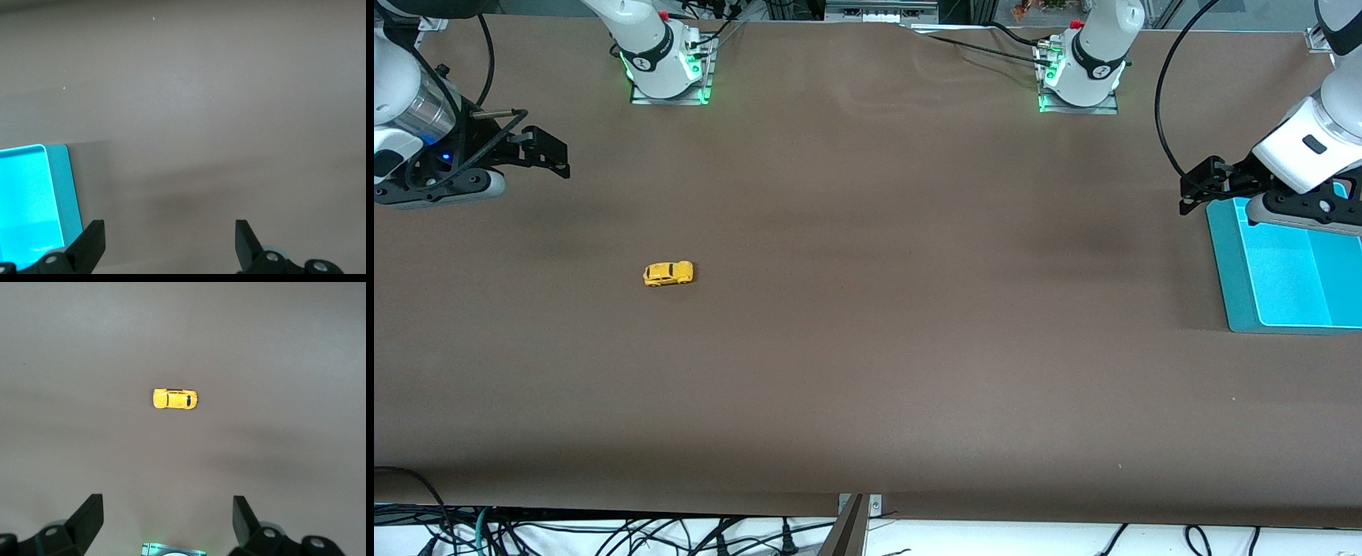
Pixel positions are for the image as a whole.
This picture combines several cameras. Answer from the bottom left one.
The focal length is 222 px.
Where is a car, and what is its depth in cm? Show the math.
Location: (175, 400)
Opposite edges: (152, 398), (197, 399)
Size in pixels = √((197 − 152)² + (399 − 398)²) = 45 px
Actual size ≈ 10.7 cm
Distance = focal length × actual size ÷ size in pixels = 222 × 10.7 ÷ 45 = 52.8 cm
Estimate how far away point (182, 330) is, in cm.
51.2
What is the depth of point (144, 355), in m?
0.529
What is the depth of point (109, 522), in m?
0.648
